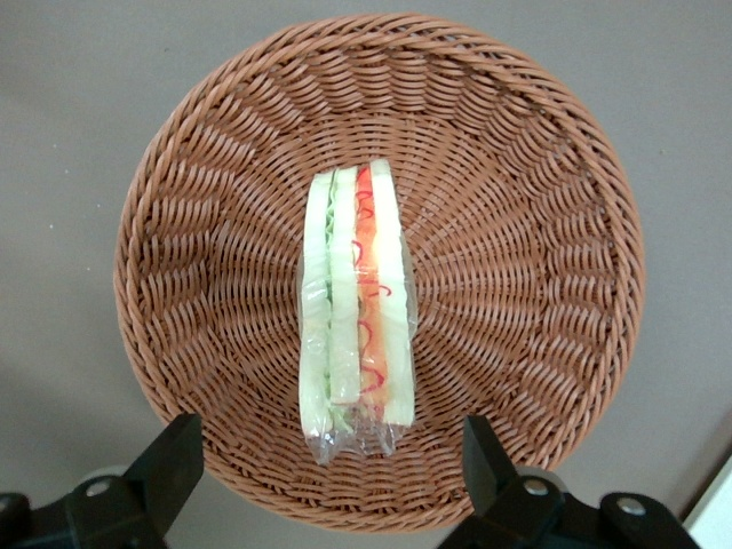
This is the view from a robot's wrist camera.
Any idea how far the spot at (636,159) is from the spot at (84,348) (millimetres)? No need to be exact. Leave out the unit. Answer: 393
Give the 3D distance separating the spot at (510,275) and the spot at (599,84). (in millimetres) No need to be exact. Leave out the unit. Answer: 132
Camera distance of the spot at (212,482) (millimetres)? No need to be exact. Leave out the unit. Answer: 325
need distance the spot at (23,324) to the spot at (659,460)
(in millimetres) No need to be exact. Leave out the unit. Answer: 461
Is the spot at (659,460) nearer the camera than the spot at (599,84), or is it the reverse? Answer: spot at (599,84)
what is distance of the spot at (636,159) to the camera
(in millimetres) No need to be exact. Leave out the unit. Answer: 284
